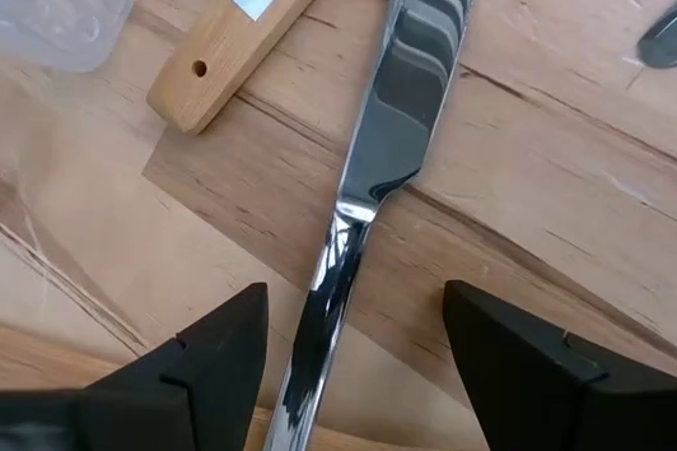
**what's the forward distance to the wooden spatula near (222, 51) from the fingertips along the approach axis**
2.3 cm

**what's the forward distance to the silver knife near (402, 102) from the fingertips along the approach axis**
1.0 cm

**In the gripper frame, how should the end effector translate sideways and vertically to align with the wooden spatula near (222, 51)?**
left 3.7 cm, then up 6.1 cm

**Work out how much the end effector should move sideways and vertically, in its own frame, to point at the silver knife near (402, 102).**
right 0.9 cm, then up 4.9 cm

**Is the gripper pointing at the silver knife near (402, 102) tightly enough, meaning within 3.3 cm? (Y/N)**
N

